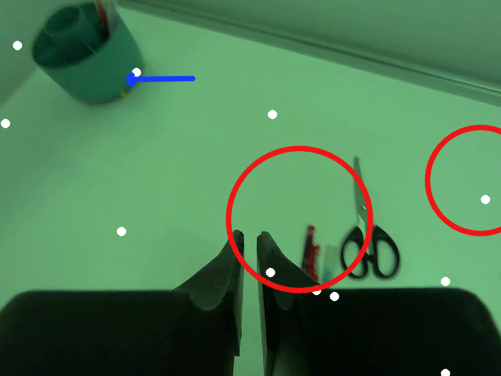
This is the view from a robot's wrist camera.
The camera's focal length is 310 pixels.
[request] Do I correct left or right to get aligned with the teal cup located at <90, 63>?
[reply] Confirmed: left.
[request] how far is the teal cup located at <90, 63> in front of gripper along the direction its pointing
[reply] Estimated 35.3 centimeters.
